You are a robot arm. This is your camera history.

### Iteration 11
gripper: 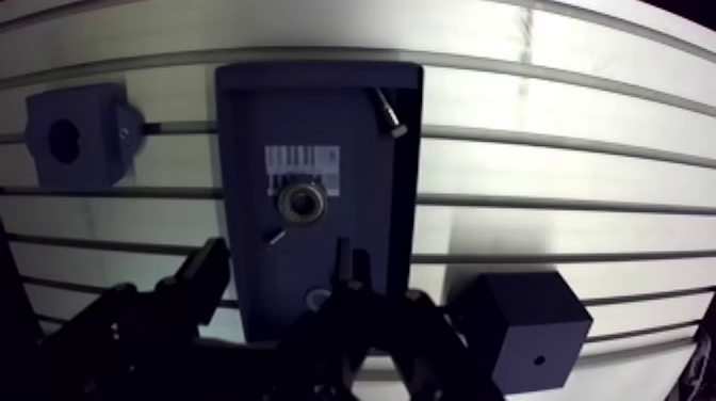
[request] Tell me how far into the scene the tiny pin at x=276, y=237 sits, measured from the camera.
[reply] 290 millimetres
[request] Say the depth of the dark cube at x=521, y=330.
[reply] 257 millimetres

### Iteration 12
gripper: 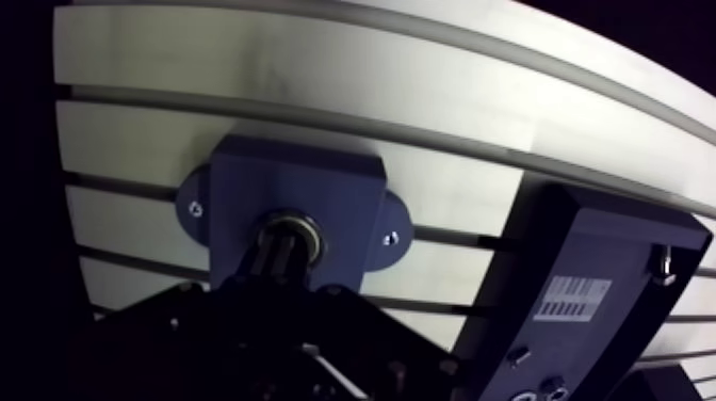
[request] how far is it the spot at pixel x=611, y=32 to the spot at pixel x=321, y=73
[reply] 146 millimetres
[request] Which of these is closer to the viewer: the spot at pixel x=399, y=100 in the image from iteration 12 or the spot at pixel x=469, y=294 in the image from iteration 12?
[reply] the spot at pixel x=399, y=100 in the image from iteration 12
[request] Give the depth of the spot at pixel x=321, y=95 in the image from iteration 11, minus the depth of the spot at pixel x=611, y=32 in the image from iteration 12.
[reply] 98 millimetres
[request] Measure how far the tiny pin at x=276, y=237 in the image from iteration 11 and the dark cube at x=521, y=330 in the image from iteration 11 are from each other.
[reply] 186 millimetres
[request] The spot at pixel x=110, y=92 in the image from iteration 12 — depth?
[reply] 176 millimetres
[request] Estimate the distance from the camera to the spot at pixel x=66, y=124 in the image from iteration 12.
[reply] 175 millimetres
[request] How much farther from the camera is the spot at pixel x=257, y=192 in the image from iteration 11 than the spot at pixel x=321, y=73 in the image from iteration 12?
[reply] 111 millimetres
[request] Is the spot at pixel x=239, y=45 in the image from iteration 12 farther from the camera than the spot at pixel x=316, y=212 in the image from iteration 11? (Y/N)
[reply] N
